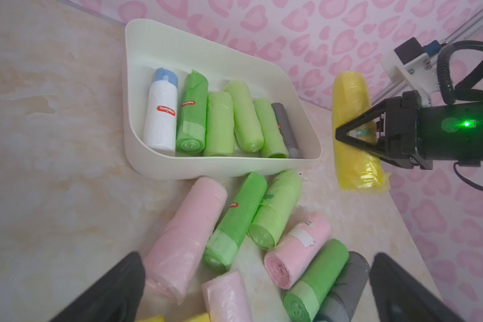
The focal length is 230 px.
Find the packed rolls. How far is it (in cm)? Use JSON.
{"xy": [219, 123], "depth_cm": 39.5}
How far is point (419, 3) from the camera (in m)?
0.594
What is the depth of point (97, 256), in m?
0.250
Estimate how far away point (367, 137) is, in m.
0.276
